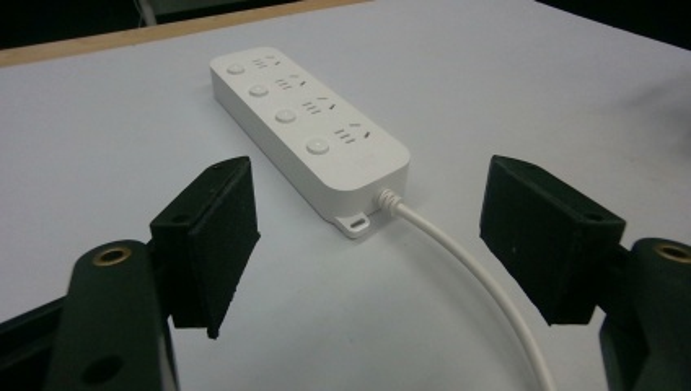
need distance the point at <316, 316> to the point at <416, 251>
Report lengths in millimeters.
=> Best guess: 73 mm.
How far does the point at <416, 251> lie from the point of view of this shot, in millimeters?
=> The point at <416, 251> sits about 219 mm away.
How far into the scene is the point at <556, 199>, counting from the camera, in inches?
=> I'd estimate 3.2 in.
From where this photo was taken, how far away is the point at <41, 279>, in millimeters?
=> Depth: 193 mm.
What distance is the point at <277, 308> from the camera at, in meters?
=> 0.188 m from the camera.
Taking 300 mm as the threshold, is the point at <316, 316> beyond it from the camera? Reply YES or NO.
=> NO
